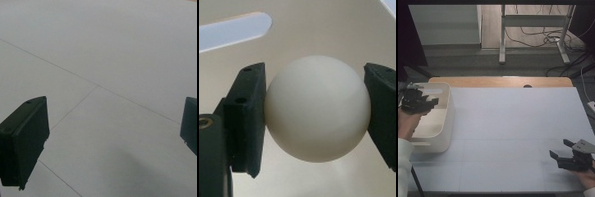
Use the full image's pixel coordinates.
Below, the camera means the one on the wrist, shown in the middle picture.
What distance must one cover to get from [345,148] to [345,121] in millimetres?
12

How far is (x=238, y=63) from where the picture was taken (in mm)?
205

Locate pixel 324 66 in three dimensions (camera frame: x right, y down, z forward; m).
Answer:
(0.011, -0.013, 0.103)

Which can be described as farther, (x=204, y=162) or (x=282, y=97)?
(x=282, y=97)

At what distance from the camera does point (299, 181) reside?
22.4cm

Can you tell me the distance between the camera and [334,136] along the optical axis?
0.097m

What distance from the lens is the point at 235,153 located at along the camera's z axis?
0.086 metres

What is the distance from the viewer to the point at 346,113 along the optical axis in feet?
0.319

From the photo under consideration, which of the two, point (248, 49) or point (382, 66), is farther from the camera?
point (248, 49)

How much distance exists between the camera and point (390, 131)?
0.089m

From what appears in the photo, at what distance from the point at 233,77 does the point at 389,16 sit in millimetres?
138

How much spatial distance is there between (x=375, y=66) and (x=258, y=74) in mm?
51

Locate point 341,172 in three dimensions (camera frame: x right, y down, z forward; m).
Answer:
(0.042, 0.070, 0.231)

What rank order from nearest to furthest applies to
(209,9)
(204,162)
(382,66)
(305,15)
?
(204,162) < (382,66) < (209,9) < (305,15)

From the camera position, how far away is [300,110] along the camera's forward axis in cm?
9.7

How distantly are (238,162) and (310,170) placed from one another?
15.3cm

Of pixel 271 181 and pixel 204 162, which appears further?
pixel 271 181

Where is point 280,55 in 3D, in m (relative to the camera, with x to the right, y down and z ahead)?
(-0.015, -0.037, 0.214)

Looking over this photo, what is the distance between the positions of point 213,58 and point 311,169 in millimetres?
131

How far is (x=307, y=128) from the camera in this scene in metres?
0.097

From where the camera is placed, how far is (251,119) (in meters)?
0.083

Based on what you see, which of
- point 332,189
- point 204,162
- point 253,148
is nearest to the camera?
point 204,162

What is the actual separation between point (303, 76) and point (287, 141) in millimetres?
28
